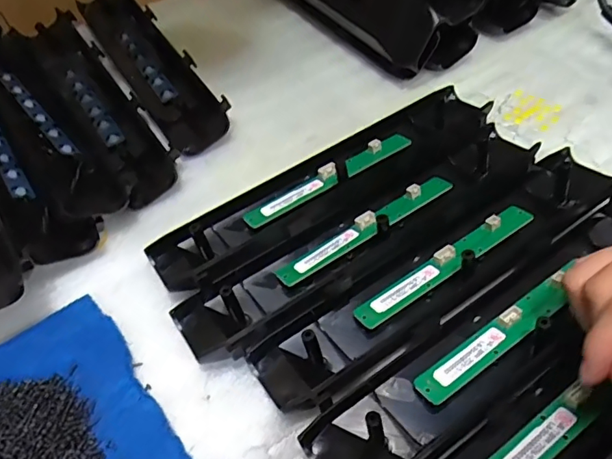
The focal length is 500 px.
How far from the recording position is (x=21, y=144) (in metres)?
0.383

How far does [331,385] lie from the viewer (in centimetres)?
26.1

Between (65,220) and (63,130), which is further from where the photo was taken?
(63,130)

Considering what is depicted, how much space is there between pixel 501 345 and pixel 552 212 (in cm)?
11.4

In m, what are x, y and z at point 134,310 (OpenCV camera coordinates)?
(-0.110, 0.053, 0.322)

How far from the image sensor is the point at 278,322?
29.7 cm

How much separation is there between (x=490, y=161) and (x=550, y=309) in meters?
0.126

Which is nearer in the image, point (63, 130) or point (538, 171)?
point (538, 171)

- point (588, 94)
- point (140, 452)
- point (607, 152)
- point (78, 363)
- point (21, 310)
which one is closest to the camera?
point (140, 452)

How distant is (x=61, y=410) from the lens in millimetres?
276

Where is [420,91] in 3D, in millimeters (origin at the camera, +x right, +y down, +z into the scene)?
(99, -118, 434)

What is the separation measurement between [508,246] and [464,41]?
21.3cm

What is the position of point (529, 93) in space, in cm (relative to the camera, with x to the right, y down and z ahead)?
(18.3, -11.1, 41.0)

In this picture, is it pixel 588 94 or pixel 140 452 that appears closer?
pixel 140 452

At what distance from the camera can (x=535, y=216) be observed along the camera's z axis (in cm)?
33.0

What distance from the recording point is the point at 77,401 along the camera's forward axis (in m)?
0.281

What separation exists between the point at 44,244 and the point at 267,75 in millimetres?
235

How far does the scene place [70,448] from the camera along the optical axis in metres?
0.265

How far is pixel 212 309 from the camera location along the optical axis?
31.8cm

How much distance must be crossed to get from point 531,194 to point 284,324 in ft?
0.646

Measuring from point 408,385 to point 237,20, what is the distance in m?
0.378

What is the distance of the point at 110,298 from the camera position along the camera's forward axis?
0.329m

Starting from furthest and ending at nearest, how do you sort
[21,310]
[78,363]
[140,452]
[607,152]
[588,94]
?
1. [588,94]
2. [607,152]
3. [21,310]
4. [78,363]
5. [140,452]
